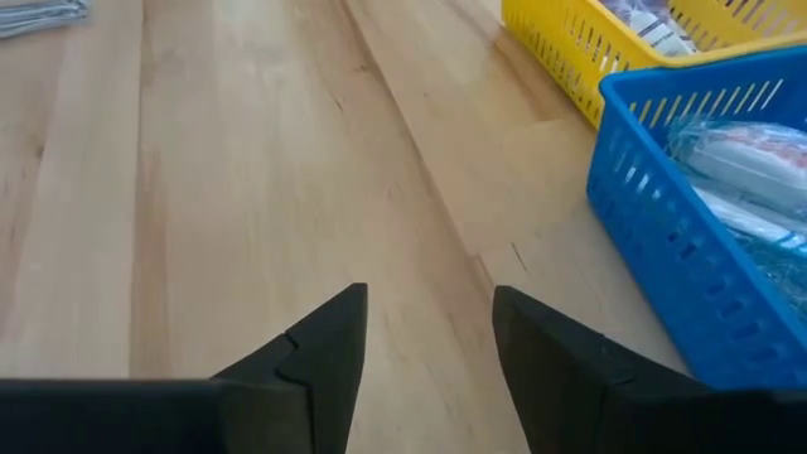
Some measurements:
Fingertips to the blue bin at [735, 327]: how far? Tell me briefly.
Distance from the fingertips to the blue bin: 9.1 cm.
